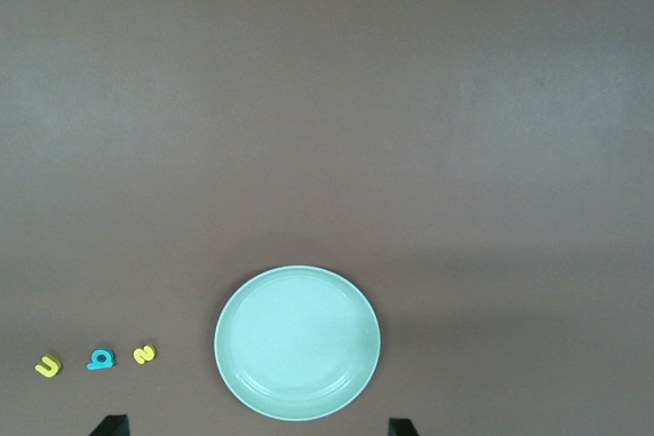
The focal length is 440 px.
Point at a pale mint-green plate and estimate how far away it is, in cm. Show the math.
Position in the image: (297, 333)
Edge pixels: (240, 399), (353, 286)
Size in the image = √((353 − 240)² + (399 − 286)²) = 160 px
Real size ≈ 19.8 cm
Depth = focal length × real size / size in the image = 440 × 19.8 / 160 = 54.5 cm
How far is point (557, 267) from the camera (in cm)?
54.2
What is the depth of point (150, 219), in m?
0.515
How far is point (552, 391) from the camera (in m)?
0.581
